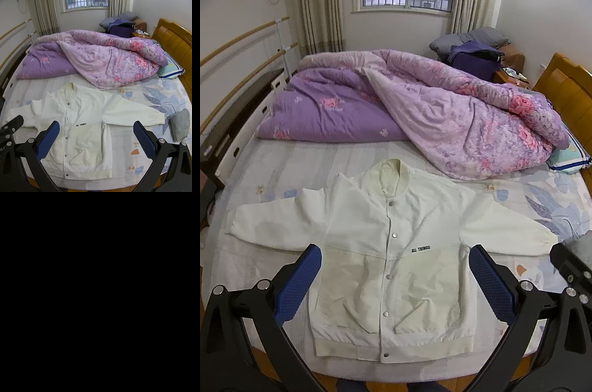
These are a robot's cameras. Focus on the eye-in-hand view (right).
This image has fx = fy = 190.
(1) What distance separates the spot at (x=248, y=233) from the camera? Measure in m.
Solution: 0.494 m
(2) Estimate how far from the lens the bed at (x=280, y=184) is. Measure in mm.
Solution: 619 mm
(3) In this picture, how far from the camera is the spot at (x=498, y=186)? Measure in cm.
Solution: 67.0 cm
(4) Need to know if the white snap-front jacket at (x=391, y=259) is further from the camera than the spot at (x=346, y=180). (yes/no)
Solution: No
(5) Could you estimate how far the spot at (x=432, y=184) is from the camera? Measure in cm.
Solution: 64.8 cm
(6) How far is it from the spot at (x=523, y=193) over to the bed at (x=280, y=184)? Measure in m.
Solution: 1.000 m
